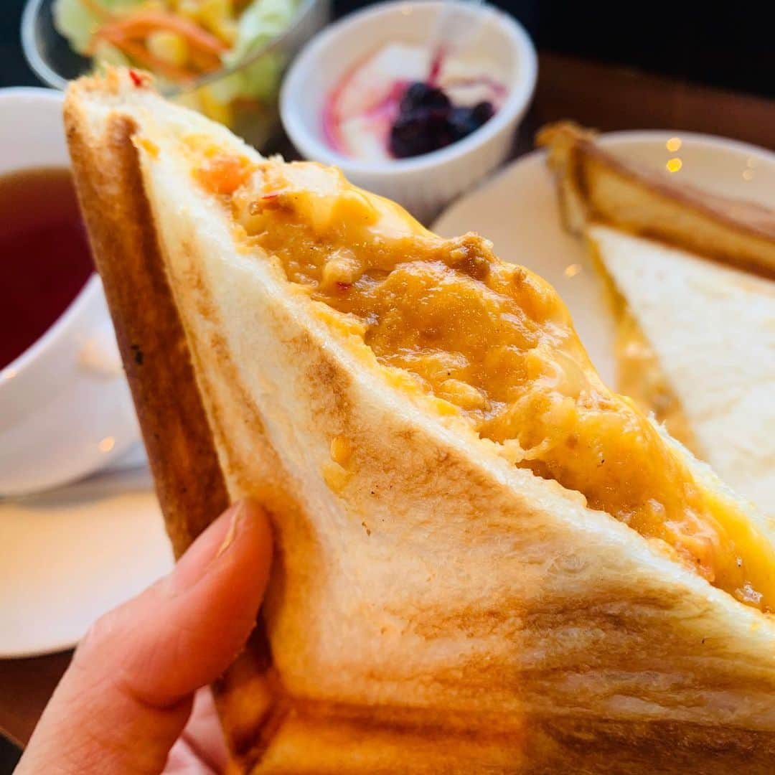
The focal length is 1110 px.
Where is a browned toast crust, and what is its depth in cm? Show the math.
Location: (148, 329)
Edges: (70, 102), (197, 533)
Size in pixels = √((197 − 70)² + (533 − 102)²) = 449 px
True size ≈ 8.5 cm
Distance from the camera = focal length × true size ÷ size in pixels = 1110 × 8.5 ÷ 449 = 21.0 cm
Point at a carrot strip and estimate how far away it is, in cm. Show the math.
Location: (167, 23)
Edges: (99, 28), (224, 44)
Size in pixels = √((224 − 99)² + (44 − 28)²) = 126 px
True size ≈ 3.5 cm
Distance from the camera = focal length × true size ÷ size in pixels = 1110 × 3.5 ÷ 126 = 30.8 cm
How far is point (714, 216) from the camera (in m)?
0.25
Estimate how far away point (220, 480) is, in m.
0.22
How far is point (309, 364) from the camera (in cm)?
17.6
